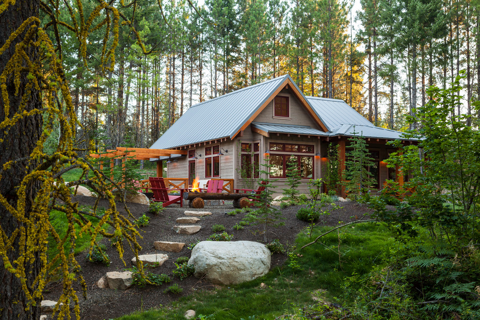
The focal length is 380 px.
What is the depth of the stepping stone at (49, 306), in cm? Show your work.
Opposite edges: (40, 303), (57, 303)
Real span ≈ 23.5 cm
Span in pixels = 57 - 40 = 17 px
Distance = focal length * real span / span in pixels = 380 * 23.5 / 17 = 525.3 cm
